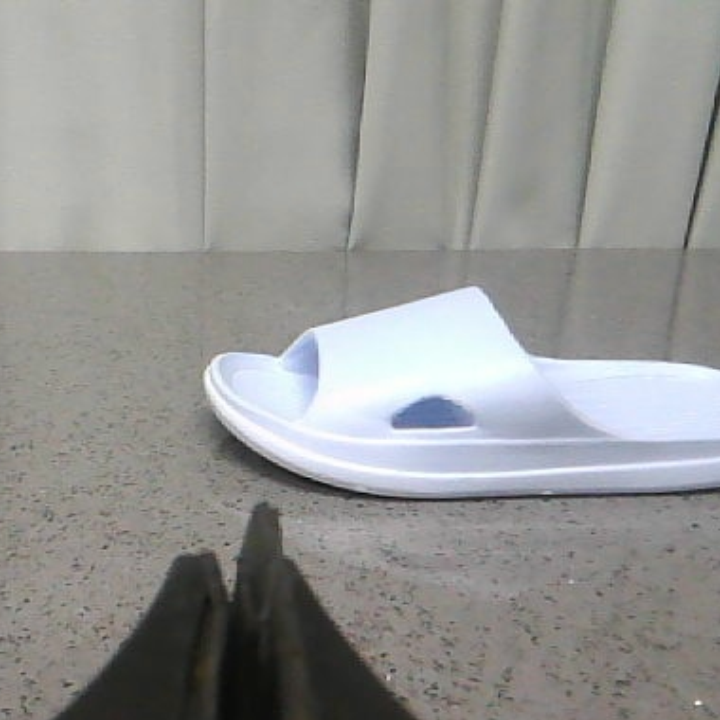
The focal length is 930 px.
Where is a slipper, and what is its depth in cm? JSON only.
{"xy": [417, 398], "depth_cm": 35.0}
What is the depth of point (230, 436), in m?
0.401
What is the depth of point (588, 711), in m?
0.241
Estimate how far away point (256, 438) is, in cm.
36.1
